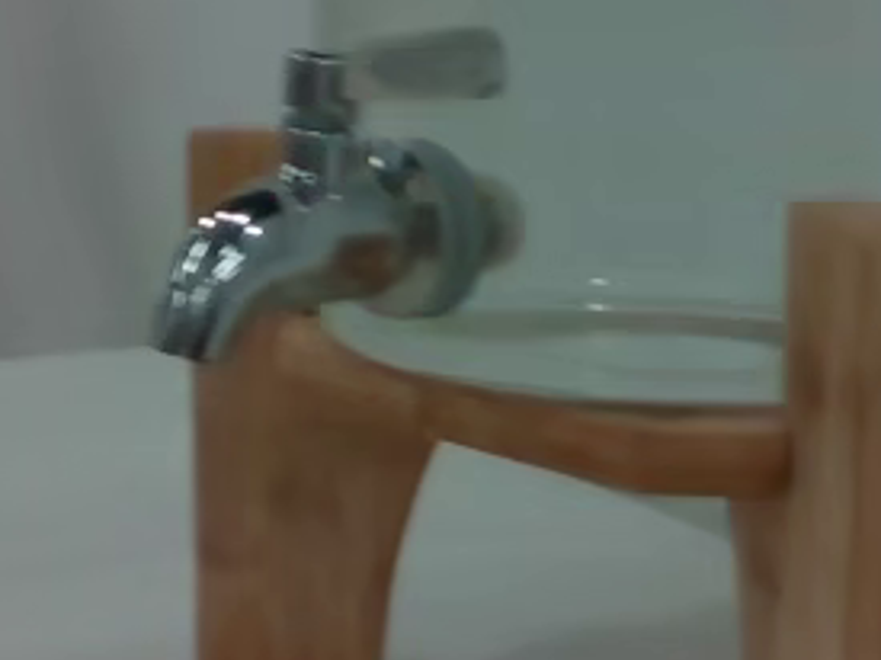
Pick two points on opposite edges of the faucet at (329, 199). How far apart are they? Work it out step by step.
Physical span ≈ 4.3 cm
Endpoints: (310, 53), (342, 298)
Span in the image = √((342 - 310)² + (298 - 53)²) = 247 px
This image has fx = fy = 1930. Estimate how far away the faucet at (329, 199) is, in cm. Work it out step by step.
Depth = focal length · physical span / span in the image = 1930 · 4.3 / 247 = 33.6 cm
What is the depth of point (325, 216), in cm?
34.2
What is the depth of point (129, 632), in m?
0.538
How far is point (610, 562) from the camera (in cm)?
60.2
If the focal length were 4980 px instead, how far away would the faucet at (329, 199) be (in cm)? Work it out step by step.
Depth = focal length · physical span / span in the image = 4980 · 4.3 / 247 = 86.7 cm
